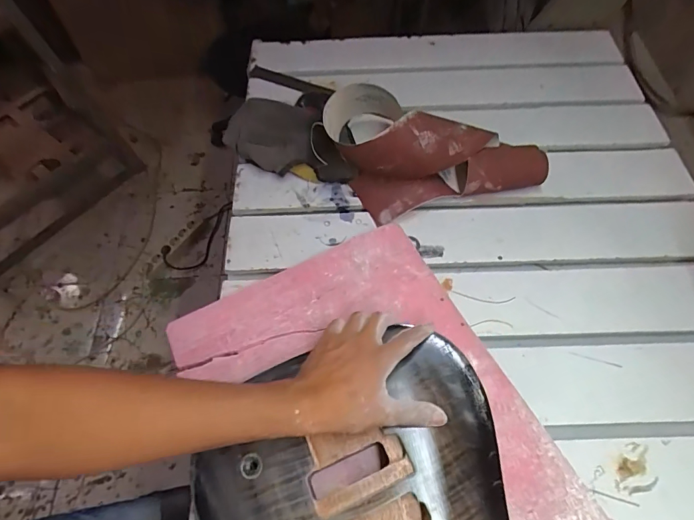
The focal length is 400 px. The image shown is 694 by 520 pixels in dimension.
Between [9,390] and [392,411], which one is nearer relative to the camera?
[9,390]

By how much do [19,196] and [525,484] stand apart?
6.352 ft

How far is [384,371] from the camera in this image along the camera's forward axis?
1.326 feet

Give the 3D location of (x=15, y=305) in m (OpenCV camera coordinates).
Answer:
(-1.181, 0.163, 1.434)

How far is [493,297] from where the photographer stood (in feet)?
1.713

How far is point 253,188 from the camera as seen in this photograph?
2.042 feet

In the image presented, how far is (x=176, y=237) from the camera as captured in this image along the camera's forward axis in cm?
147.4

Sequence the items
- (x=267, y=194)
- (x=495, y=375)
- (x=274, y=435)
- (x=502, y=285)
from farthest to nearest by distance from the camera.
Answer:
(x=267, y=194)
(x=502, y=285)
(x=495, y=375)
(x=274, y=435)

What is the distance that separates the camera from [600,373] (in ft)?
1.554

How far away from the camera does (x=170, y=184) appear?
1667 mm

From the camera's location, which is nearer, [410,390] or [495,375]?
[410,390]

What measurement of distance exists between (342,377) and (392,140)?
300mm

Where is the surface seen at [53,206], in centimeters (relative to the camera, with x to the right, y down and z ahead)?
(-116.8, -21.4, 160.2)

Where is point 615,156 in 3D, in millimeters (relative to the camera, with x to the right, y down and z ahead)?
(430, -165, 645)

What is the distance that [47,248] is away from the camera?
156.3cm

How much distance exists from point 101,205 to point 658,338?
177.5 centimetres

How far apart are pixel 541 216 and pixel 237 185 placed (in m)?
0.455

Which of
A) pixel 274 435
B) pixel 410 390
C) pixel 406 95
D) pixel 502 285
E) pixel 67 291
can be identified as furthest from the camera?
pixel 67 291

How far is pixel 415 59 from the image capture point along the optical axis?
76.0 centimetres

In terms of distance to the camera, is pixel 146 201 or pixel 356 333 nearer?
pixel 356 333

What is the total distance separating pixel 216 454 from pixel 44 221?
167.8 centimetres

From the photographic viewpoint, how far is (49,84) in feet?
5.730

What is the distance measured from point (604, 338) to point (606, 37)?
0.569 meters
